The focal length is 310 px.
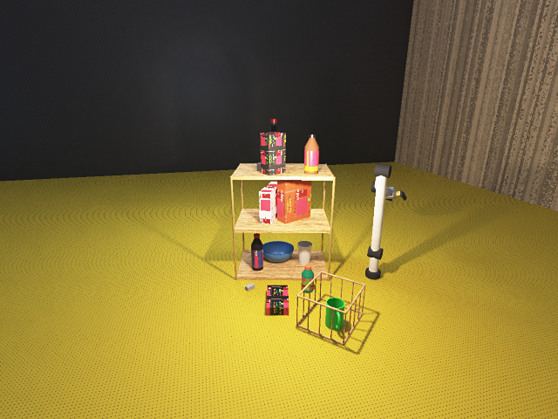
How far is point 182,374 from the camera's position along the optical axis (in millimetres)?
1003

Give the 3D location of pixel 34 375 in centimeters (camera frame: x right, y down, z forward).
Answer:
(-77.6, 52.7, 99.6)

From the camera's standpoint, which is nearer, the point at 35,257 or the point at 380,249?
the point at 380,249

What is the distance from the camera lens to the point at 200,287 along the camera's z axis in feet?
4.82

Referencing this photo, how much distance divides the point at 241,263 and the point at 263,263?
11.5 centimetres

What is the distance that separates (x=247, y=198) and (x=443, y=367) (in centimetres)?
207.3

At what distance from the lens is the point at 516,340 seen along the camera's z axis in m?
1.14

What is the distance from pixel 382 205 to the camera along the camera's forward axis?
1411 mm

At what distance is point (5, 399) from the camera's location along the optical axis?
0.92 meters

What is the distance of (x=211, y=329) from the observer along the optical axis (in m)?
1.20

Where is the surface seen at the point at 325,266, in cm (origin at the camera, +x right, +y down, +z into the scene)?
(24.2, 29.6, 162.7)

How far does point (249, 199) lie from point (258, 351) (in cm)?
181.3

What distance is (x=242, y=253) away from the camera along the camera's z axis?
5.800ft

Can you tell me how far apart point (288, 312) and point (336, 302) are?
7.91 inches

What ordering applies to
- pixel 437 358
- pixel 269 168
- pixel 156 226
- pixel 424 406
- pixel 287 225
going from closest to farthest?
pixel 424 406, pixel 437 358, pixel 269 168, pixel 287 225, pixel 156 226

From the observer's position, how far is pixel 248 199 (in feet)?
9.19

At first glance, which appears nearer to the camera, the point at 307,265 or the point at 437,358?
the point at 437,358
